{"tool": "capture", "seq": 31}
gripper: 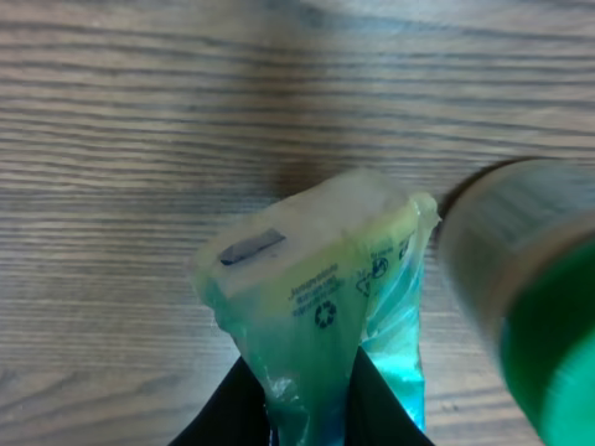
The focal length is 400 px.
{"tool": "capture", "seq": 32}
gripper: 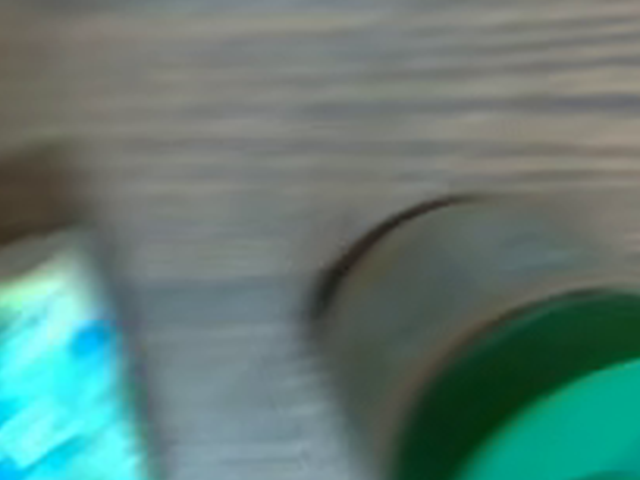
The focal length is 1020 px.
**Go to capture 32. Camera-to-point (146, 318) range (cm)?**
21.5

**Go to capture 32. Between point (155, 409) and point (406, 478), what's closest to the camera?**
point (406, 478)

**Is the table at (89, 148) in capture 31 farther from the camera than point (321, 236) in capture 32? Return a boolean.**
False

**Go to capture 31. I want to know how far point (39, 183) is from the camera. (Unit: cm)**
15.5

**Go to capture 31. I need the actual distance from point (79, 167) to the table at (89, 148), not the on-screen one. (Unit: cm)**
0.9

